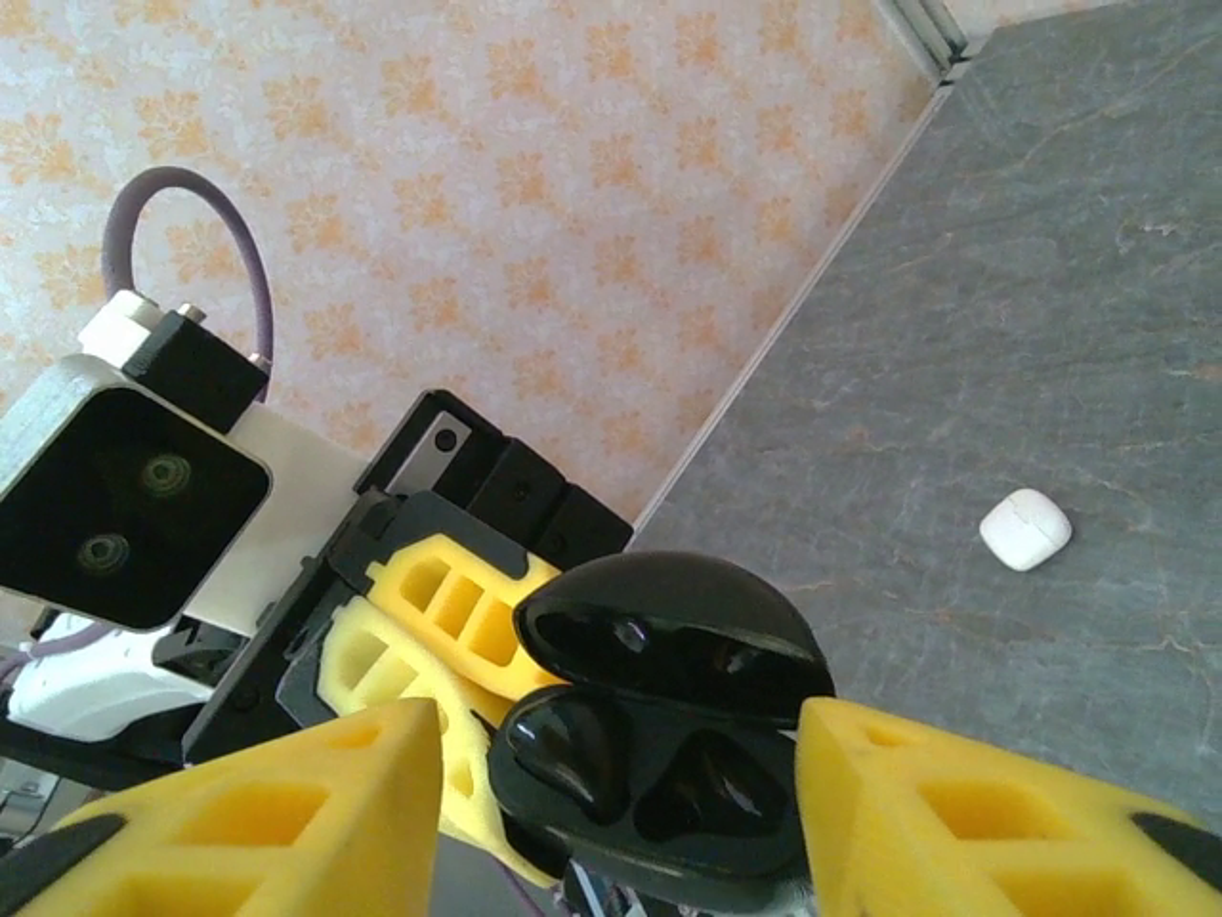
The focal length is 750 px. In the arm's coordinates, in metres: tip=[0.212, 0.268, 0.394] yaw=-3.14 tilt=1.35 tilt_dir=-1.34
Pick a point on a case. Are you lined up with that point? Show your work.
Case: pixel (646, 768)
Where the gripper would land, going straight down: (709, 771)
Offset right in the image ≈ -0.008 m
Offset up in the image ≈ 0.001 m
Image right, in the arm's axes = (cos(yaw), sin(yaw)) = (cos(-3.14), sin(-3.14)) = (-1.000, -0.002)
Image up, in the arm's axes = (-sin(yaw), cos(yaw)) = (0.002, -1.000)
Move = offset right × image right + offset up × image up = -0.008 × (-1.000, -0.002) + 0.001 × (0.002, -1.000) = (0.008, -0.001) m
Goal = tip + move = (0.212, 0.268) + (0.008, -0.001) = (0.220, 0.267) m
Distance to move = √(0.008² + (-0.001)²) = 0.008 m
Lined up (within 0.02 m)? 0.008 < 0.02, so yes
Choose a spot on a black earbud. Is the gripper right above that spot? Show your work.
Black earbud: pixel (569, 740)
Where the gripper would land, going straight down: (709, 771)
Offset right in the image ≈ -0.015 m
Offset up in the image ≈ 0.005 m
Image right, in the arm's axes = (cos(yaw), sin(yaw)) = (cos(-3.14), sin(-3.14)) = (-1.000, -0.002)
Image up, in the arm's axes = (-sin(yaw), cos(yaw)) = (0.002, -1.000)
Move = offset right × image right + offset up × image up = -0.015 × (-1.000, -0.002) + 0.005 × (0.002, -1.000) = (0.015, -0.005) m
Goal = tip + move = (0.212, 0.268) + (0.015, -0.005) = (0.227, 0.263) m
Distance to move = √(0.015² + (-0.005)²) = 0.016 m
Lined up (within 0.02 m)? 0.016 < 0.02, so yes
